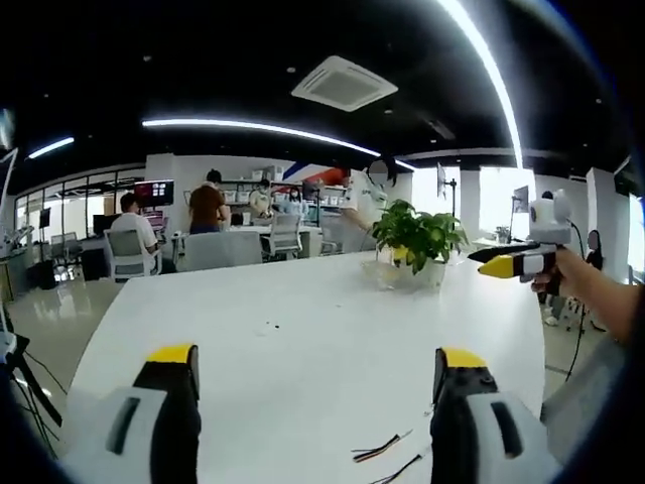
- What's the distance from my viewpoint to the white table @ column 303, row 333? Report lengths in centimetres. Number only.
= 46.9
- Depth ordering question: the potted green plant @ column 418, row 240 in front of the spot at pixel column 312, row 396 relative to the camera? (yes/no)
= no
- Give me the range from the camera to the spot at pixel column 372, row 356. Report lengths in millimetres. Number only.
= 382
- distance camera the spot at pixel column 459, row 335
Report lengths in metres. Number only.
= 0.420
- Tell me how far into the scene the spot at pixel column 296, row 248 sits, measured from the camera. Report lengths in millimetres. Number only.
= 3149
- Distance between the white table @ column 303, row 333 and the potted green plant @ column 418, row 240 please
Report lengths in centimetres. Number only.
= 51.1
